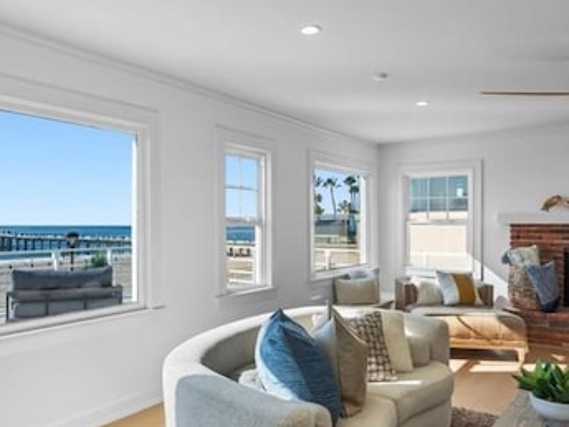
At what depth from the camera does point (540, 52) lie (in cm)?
354

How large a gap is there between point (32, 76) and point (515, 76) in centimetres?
344

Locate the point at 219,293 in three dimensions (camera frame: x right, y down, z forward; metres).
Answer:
(-0.56, 0.68, 4.30)

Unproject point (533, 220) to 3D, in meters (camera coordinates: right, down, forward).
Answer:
(2.80, 0.10, 6.20)

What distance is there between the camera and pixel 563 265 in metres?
6.14

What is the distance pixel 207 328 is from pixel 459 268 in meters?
3.86

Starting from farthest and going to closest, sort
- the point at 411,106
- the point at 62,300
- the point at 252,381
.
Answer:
the point at 411,106 > the point at 62,300 > the point at 252,381

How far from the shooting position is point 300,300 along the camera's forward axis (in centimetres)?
548

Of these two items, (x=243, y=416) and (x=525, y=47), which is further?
(x=525, y=47)

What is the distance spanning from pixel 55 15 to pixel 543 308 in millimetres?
5510

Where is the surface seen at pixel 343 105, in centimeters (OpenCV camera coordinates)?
(52, -100, 489)

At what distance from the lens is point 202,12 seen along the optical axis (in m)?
2.72

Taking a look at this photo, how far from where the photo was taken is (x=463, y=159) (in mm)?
6758

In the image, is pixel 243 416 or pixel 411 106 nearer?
pixel 243 416

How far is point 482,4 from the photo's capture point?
2.77 m

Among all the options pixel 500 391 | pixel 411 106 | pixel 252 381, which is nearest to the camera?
pixel 252 381

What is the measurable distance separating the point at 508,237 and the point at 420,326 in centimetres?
358

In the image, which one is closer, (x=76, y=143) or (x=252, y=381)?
(x=252, y=381)

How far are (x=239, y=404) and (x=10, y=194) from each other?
218cm

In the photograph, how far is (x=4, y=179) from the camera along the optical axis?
309 centimetres

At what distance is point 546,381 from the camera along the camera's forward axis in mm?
2160

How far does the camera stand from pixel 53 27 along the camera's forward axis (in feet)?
9.26

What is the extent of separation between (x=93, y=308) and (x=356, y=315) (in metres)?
1.75
